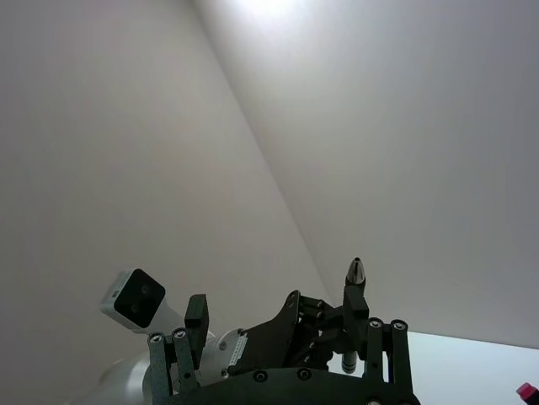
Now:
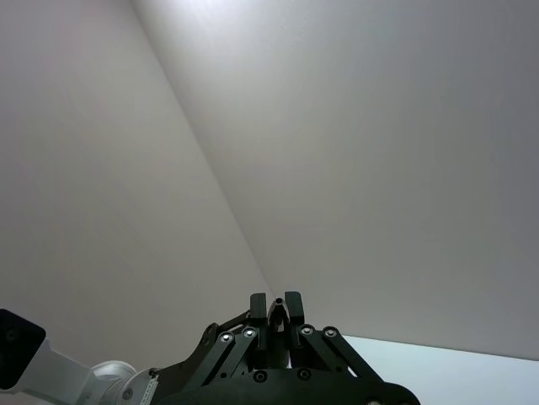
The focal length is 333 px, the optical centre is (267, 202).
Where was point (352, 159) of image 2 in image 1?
[409, 157]
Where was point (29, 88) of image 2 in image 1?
[119, 98]
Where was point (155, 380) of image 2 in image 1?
[244, 336]
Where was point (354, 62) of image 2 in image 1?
[413, 66]
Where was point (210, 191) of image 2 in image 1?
[269, 188]
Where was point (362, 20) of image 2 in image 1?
[422, 26]
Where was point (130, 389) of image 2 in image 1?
[224, 342]
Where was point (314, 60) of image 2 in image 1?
[373, 64]
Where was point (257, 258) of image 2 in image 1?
[311, 253]
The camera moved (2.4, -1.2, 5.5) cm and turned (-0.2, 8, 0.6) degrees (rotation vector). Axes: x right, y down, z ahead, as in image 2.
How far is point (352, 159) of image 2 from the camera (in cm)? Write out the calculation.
In image 1: (409, 157)
Lens distortion: small
Without the rotation = (409, 157) rotated by (0.2, -8, -0.6) degrees = (356, 157)
Disparity in x = 356 − 352 = 4 px, too small to triangulate
Estimated depth ≈ 57.1 cm
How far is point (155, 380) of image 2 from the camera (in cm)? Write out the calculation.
In image 1: (244, 336)
Lens distortion: small
Without the rotation = (244, 336) rotated by (0.2, -8, -0.6) degrees = (198, 338)
Disparity in x = 198 − 155 = 43 px
Pixels from centre = 198 − 267 = -69 px
Depth = (focal length × move right − pixels from centre × move ahead) ÷ disparity = (333 × 2.4 − (-69) × 5.5) ÷ 43 = (799.2 − (-379.5)) ÷ 43 = 1178.7 ÷ 43 = 27.4 cm
